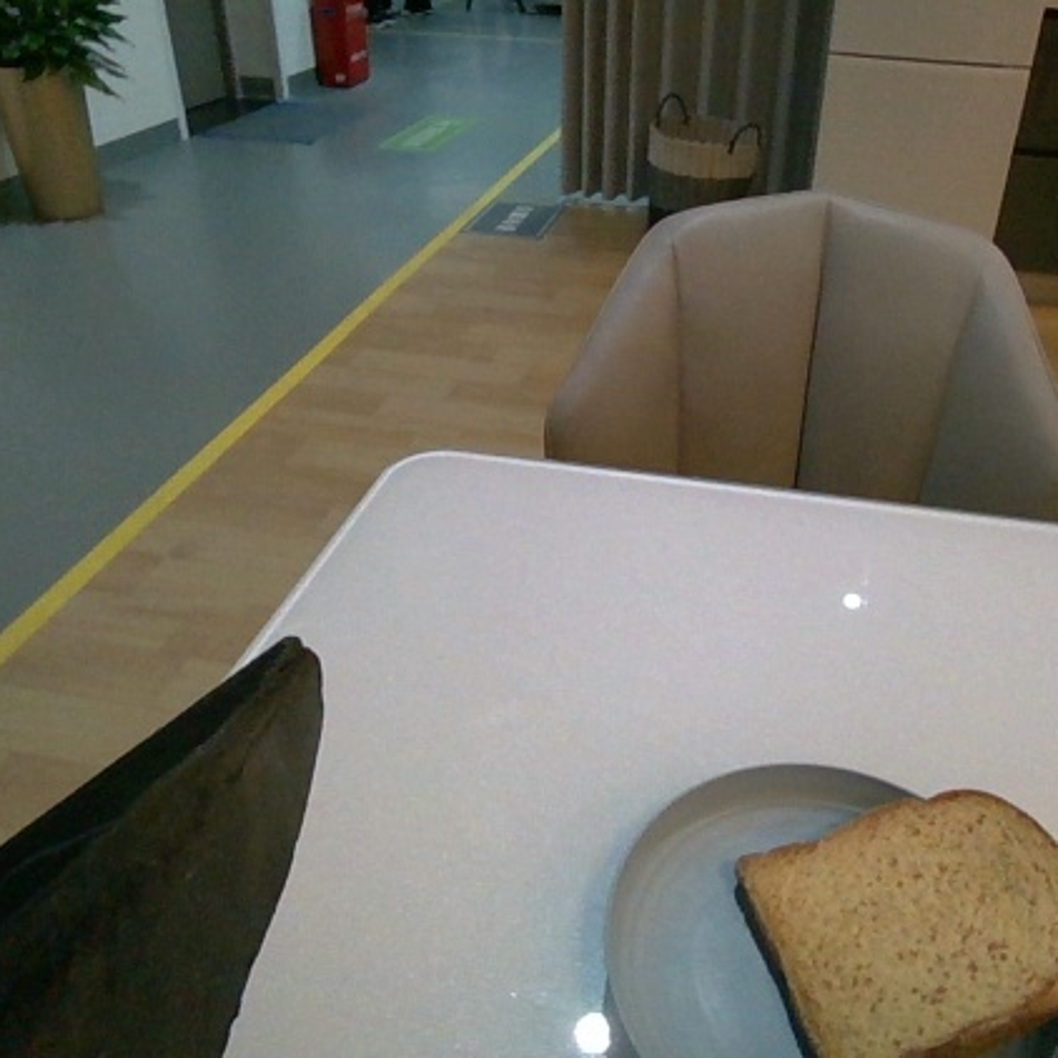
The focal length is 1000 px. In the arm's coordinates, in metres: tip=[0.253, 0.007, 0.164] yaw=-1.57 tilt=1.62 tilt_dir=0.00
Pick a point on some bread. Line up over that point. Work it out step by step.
Bread: pixel (918, 921)
Going straight down, the gripper lands: below the picture
Gap right in the picture ≈ 0.128 m
Gap up in the picture ≈ 0.220 m
Picture right, in the arm's axes = (cos(yaw), sin(yaw)) = (cos(-1.57), sin(-1.57)) = (0.001, -1.000)
Picture up, in the arm's axes = (-sin(yaw), cos(yaw)) = (1.000, 0.001)
Move = gap right * picture right + gap up * picture up = 0.128 * (0.001, -1.000) + 0.220 * (1.000, 0.001) = (0.220, -0.128) m
Goal = tip + move = (0.253, 0.007) + (0.220, -0.128) = (0.473, -0.121) m
Length of the move = sqrt(0.220^2 + (-0.128)^2) = 0.255 m
Lined up before the move (within 0.02 m)? 0.255 >= 0.02, so no
